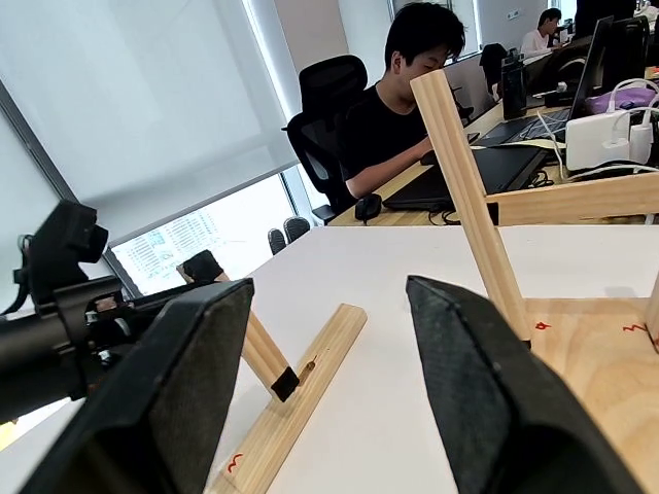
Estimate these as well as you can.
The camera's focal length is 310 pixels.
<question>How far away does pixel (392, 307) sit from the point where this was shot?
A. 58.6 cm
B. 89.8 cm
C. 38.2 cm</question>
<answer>C</answer>
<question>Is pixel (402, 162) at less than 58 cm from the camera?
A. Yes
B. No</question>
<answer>B</answer>
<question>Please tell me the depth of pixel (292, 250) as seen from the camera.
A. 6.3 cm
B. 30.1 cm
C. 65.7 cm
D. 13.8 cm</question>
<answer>C</answer>
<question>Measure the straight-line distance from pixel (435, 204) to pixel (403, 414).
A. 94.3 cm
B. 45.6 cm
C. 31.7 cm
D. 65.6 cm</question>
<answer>B</answer>
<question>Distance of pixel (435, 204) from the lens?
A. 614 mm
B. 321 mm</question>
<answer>A</answer>
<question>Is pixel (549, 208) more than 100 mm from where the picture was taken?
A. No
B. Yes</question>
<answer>B</answer>
